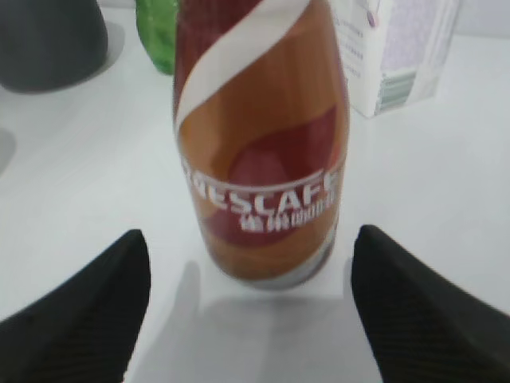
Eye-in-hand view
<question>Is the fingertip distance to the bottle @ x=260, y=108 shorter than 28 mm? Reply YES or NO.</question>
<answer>NO</answer>
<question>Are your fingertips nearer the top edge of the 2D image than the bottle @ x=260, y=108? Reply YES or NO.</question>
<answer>NO</answer>
